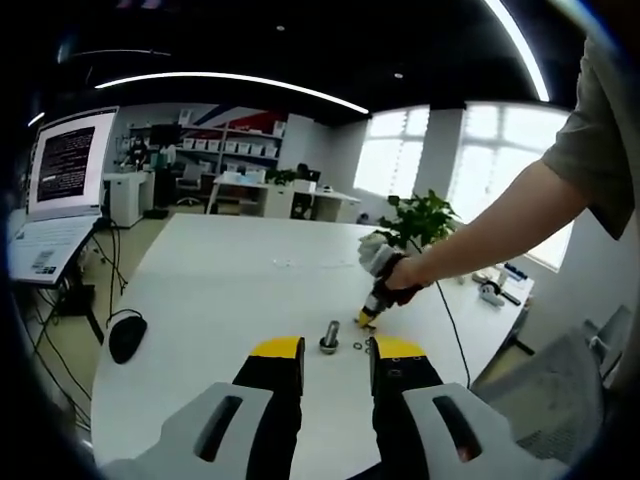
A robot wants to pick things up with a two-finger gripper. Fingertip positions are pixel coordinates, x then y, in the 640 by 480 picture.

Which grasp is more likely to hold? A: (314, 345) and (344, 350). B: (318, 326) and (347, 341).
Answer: B

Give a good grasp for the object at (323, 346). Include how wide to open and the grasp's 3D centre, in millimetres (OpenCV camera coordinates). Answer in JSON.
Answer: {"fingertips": [[317, 333], [345, 338]], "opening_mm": 52, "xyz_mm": [-5, 167, 359]}

